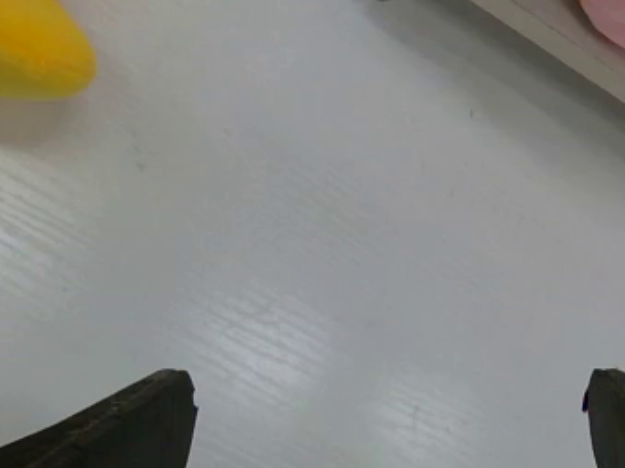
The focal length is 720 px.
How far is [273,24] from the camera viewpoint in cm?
33.0

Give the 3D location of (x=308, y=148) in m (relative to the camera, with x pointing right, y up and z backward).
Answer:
(-0.001, 0.038, -0.332)

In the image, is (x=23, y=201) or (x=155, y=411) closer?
(x=155, y=411)

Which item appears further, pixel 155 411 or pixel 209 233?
pixel 209 233

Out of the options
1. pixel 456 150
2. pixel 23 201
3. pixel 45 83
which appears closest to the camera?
pixel 45 83

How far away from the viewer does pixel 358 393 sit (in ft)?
1.086

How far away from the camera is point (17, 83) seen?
23.6 centimetres

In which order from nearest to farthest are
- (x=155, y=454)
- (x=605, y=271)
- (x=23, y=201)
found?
(x=155, y=454) < (x=23, y=201) < (x=605, y=271)

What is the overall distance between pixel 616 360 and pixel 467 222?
0.135 metres

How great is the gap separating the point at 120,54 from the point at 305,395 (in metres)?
0.158

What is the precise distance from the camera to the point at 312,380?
1.055 ft

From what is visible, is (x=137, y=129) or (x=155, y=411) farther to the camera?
(x=137, y=129)

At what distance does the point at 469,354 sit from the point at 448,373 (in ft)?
0.051

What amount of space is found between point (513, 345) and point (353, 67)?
164 millimetres

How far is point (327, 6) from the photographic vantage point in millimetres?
343

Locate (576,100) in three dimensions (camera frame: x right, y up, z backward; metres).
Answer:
(0.152, 0.077, -0.407)

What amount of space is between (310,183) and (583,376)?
7.73 inches

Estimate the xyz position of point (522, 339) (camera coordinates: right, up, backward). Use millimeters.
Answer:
(113, -57, -376)

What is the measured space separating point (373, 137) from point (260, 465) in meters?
0.159

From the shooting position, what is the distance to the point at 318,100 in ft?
1.104

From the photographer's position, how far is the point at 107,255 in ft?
0.956

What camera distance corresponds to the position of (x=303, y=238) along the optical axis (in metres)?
0.327

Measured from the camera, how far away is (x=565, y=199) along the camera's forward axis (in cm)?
39.8
